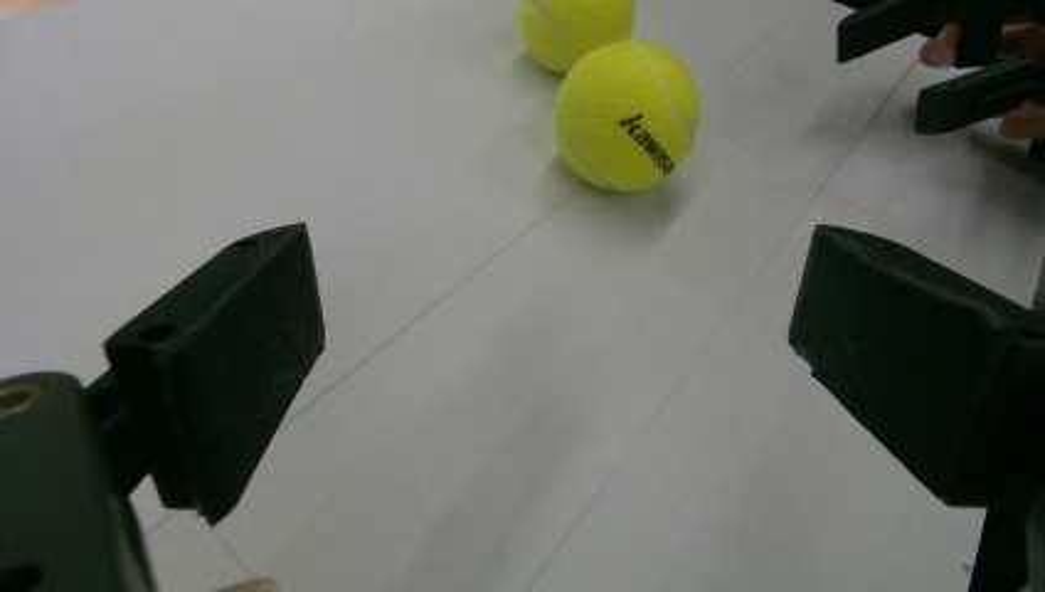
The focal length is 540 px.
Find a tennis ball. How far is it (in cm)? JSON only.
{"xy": [629, 94], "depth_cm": 21.8}
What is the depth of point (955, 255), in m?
0.27
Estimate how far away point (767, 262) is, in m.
0.25
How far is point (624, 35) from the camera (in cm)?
29.6
